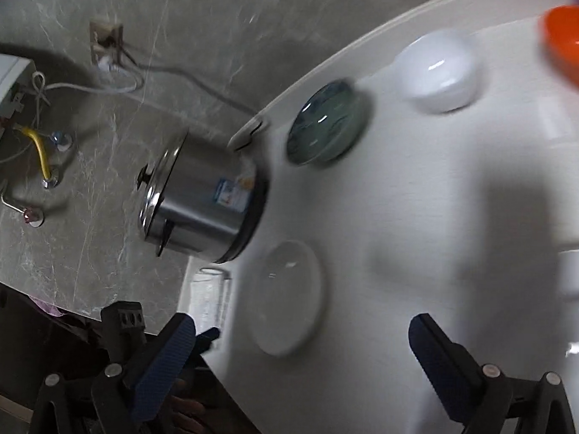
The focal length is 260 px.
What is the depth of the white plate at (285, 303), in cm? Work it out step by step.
Physical size ≈ 14.2 cm
Edge pixels: (271, 355), (306, 244)
Size in the image = √((306 - 271)² + (355 - 244)²) = 116 px
Depth = focal length · physical size / size in the image = 260 · 14.2 / 116 = 31.8 cm
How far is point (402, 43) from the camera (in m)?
0.261
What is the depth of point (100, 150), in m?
0.472
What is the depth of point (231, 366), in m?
0.392
